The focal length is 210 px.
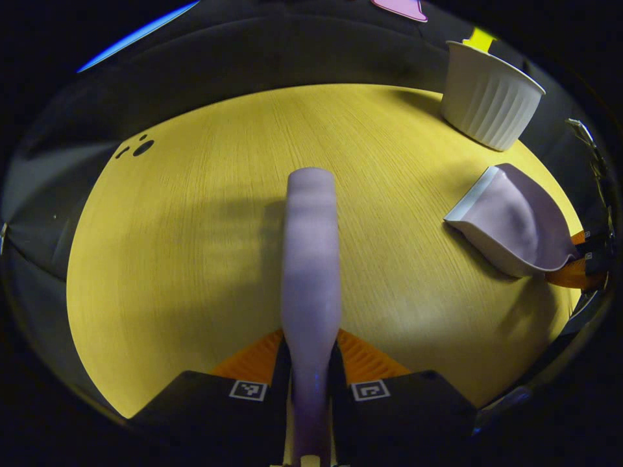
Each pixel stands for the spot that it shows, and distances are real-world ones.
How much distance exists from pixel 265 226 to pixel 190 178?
12.8cm

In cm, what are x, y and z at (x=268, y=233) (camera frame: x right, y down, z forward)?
(-3.7, 0.0, 17.6)

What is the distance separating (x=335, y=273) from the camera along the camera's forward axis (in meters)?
0.127

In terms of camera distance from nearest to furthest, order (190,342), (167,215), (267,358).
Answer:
(267,358)
(190,342)
(167,215)

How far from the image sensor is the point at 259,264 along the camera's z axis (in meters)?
0.163

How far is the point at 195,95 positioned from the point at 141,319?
0.454m

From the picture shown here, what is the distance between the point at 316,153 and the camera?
223 millimetres

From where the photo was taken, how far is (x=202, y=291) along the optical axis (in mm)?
152

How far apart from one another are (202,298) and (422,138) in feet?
1.150

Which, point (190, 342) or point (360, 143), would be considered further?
point (360, 143)

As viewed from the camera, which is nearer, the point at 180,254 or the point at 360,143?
the point at 180,254

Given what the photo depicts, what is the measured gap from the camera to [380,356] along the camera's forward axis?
93 mm

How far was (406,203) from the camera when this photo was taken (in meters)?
0.189

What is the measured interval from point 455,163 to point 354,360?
28.7 centimetres

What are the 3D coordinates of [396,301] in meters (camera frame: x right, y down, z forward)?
(0.068, 0.061, 0.145)

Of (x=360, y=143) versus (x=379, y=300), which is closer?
(x=379, y=300)

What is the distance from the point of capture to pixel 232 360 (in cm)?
8.7

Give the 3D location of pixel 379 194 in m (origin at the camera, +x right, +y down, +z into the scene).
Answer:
(0.068, -0.044, 0.194)

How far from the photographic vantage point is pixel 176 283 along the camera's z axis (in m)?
0.155

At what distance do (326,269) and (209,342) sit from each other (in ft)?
0.388

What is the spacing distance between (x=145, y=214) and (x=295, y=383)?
0.830 ft

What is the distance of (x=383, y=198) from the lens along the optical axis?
0.192 meters

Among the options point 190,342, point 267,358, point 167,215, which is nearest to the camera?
point 267,358
